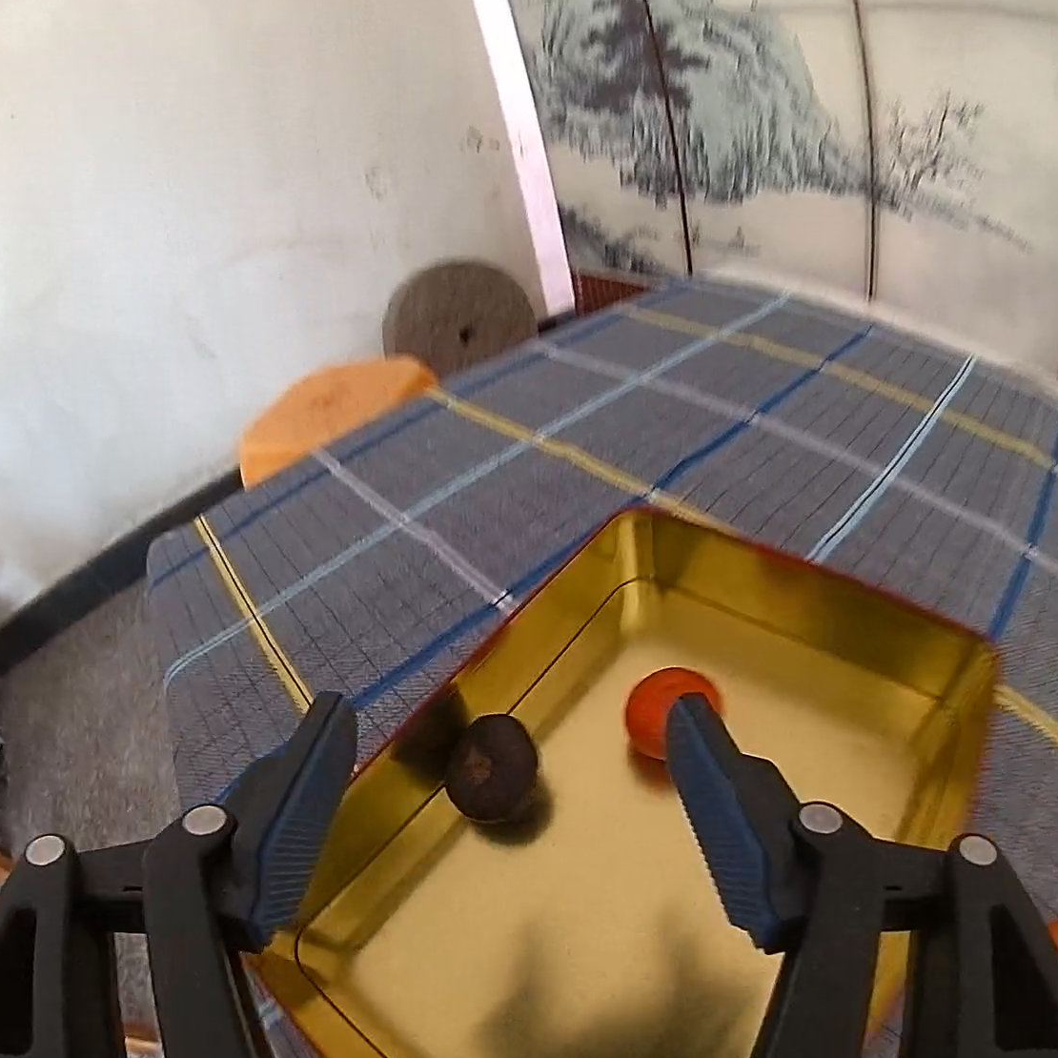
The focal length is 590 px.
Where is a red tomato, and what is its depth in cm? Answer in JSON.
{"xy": [654, 696], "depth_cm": 21.1}
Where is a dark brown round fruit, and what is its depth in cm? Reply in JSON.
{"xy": [495, 761], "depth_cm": 20.0}
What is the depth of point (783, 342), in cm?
45.3
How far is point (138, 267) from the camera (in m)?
1.138
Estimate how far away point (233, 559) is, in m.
0.379
